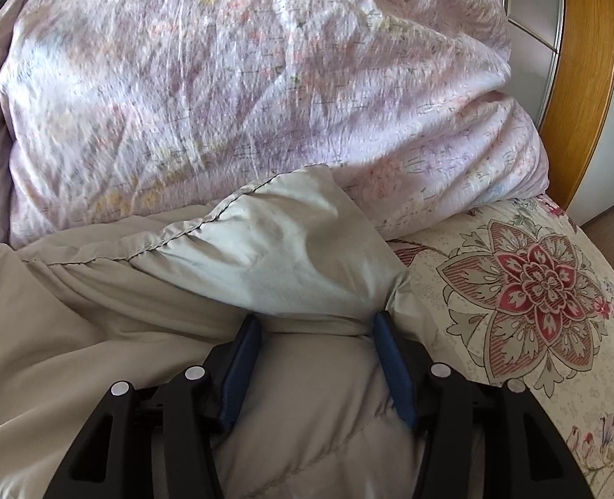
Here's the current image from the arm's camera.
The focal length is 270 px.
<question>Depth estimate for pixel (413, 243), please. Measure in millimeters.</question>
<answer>Pixel (413, 243) sits about 182 millimeters away.</answer>
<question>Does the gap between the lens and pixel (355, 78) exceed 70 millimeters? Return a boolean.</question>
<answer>True</answer>
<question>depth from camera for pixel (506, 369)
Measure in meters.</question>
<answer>Somewhere near 0.113 meters.</answer>
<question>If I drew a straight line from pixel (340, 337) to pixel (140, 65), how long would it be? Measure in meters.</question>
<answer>Estimated: 0.177 meters.</answer>
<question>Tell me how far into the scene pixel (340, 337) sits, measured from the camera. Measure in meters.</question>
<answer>Looks like 0.122 meters.</answer>
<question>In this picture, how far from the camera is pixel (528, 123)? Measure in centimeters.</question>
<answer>Around 18.1 centimeters.</answer>
